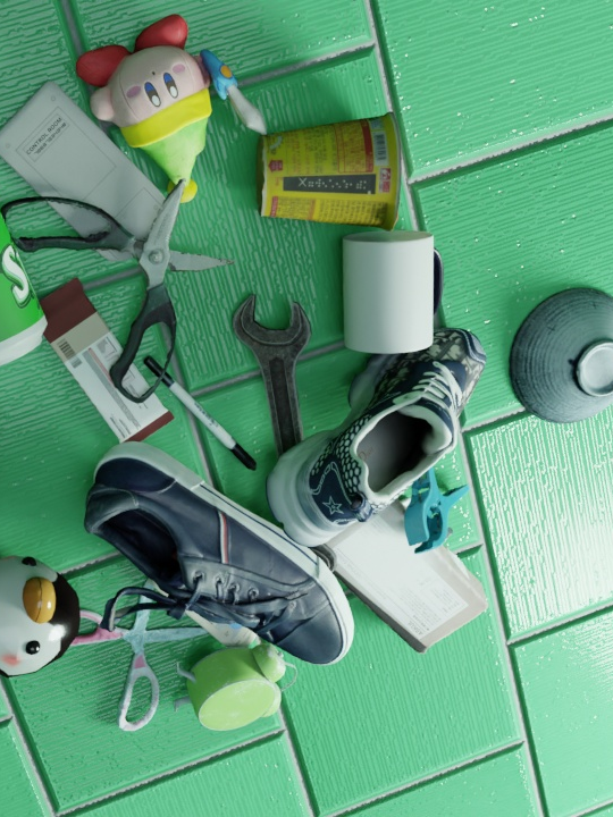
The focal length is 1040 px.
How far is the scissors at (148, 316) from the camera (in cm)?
88.4
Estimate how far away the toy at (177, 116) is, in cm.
85.5
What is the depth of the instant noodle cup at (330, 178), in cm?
88.4
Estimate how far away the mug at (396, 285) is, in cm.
93.5
